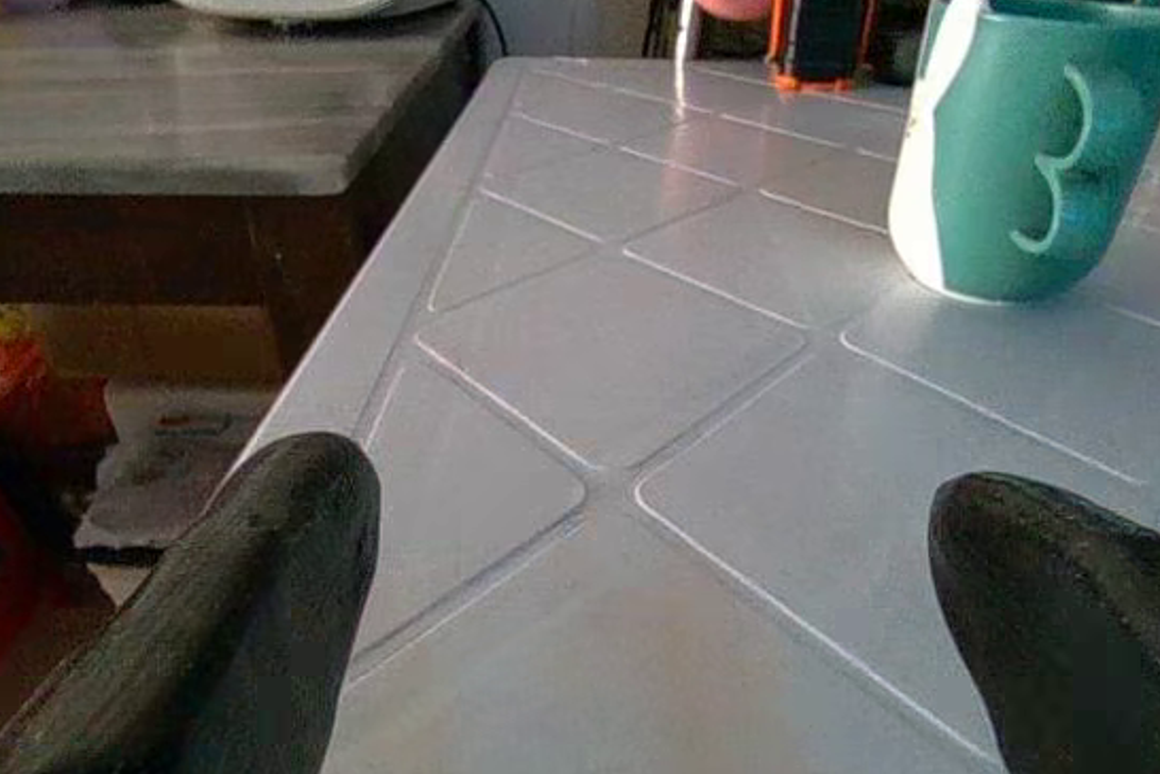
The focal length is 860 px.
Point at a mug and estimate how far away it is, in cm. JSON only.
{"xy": [1022, 128], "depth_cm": 25.4}
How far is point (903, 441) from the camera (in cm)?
22.5
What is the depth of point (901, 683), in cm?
15.6
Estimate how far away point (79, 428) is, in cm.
106.3
